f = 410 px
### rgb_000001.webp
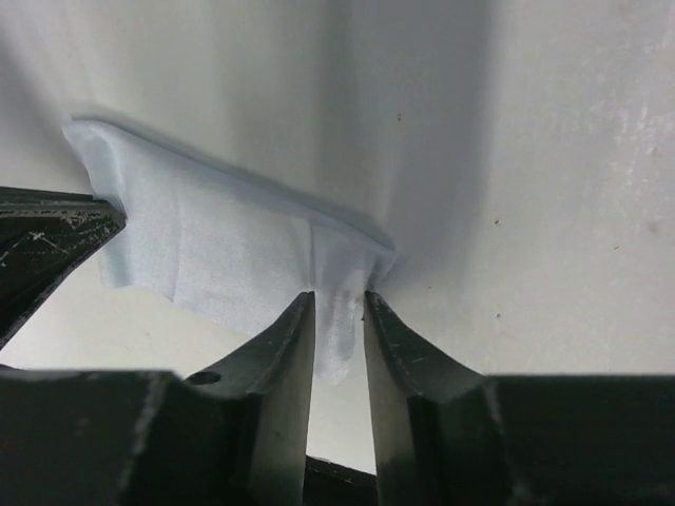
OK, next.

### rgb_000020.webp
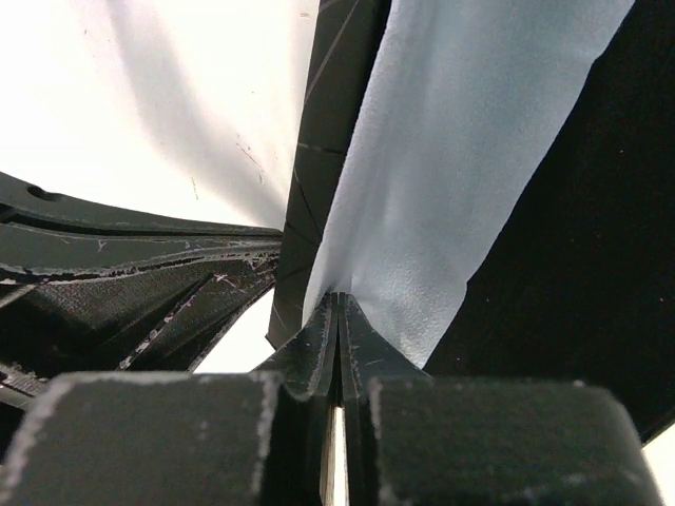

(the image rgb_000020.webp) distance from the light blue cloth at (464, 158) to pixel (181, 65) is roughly 11.6cm
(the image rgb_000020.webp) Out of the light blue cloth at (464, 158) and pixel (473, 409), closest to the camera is pixel (473, 409).
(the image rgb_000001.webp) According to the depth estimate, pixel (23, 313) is 14.4cm from the camera.
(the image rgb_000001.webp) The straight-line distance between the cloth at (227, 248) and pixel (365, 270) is 5.7cm.
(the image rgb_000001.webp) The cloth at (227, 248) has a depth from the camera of 16.3cm.
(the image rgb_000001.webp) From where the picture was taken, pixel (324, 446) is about 19.9cm away.
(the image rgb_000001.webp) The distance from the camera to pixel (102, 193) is 17.2cm.
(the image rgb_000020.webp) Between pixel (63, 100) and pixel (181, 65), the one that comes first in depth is pixel (181, 65).
